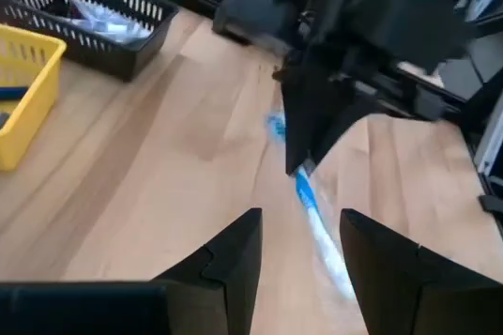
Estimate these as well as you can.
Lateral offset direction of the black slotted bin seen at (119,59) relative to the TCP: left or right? left
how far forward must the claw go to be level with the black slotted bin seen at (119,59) 22.4 centimetres
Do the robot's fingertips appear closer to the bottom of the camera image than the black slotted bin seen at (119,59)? yes
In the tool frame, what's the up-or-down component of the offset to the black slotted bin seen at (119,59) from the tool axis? 5.8 centimetres up
